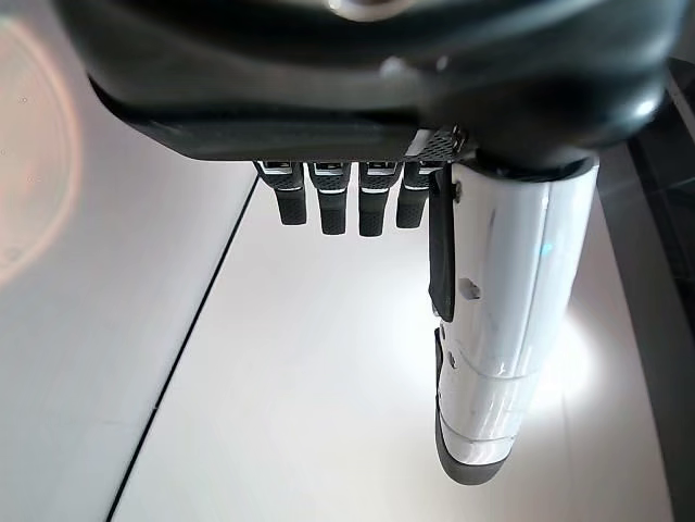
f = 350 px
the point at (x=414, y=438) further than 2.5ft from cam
Yes.
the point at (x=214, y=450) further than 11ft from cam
No.
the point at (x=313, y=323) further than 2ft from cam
Yes.
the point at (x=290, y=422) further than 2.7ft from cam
Yes.
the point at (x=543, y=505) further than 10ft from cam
No.
